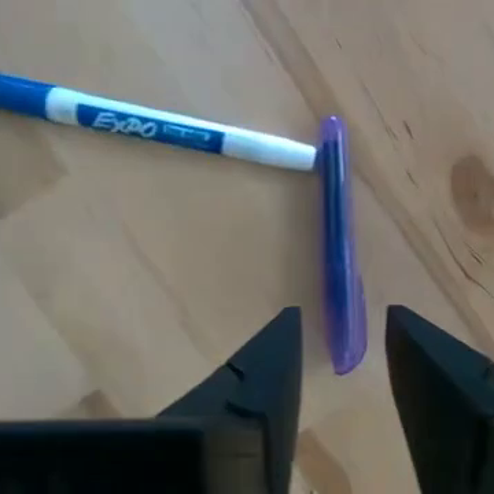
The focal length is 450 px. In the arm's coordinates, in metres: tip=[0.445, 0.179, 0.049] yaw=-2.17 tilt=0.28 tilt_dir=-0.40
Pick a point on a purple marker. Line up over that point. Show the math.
Purple marker: at (336, 240)
Spot straight below the gripper: (343, 289)
Offset right in the picture ≈ -0.002 m
Offset up in the picture ≈ 0.017 m
Picture right, in the arm's axes = (cos(yaw), sin(yaw)) = (cos(-2.17), sin(-2.17)) = (-0.564, -0.826)
Picture up, in the arm's axes = (-sin(yaw), cos(yaw)) = (0.826, -0.564)
Move = offset right × picture right + offset up × picture up = -0.002 × (-0.564, -0.826) + 0.017 × (0.826, -0.564) = (0.015, -0.008) m
Target = tip + move = (0.445, 0.179) + (0.015, -0.008) = (0.460, 0.171) m
Length of the move = √(0.015² + (-0.008)²) = 0.017 m
Lined up before the move (within 0.02 m)? 0.017 < 0.02, so yes
